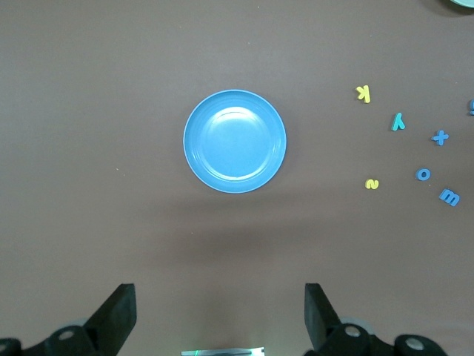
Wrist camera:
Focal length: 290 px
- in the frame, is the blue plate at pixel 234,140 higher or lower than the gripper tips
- higher
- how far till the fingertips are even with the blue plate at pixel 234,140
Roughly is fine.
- 41 centimetres
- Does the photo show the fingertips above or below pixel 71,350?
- above
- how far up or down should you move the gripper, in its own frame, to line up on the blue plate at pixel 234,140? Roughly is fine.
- up 11 centimetres
